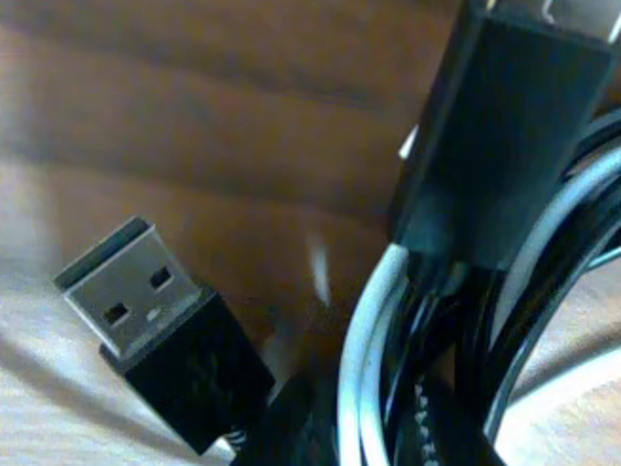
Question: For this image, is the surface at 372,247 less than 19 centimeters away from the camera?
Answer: yep

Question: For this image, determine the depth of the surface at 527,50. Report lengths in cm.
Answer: approximately 6.1 centimeters

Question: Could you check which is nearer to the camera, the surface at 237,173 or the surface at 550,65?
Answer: the surface at 550,65

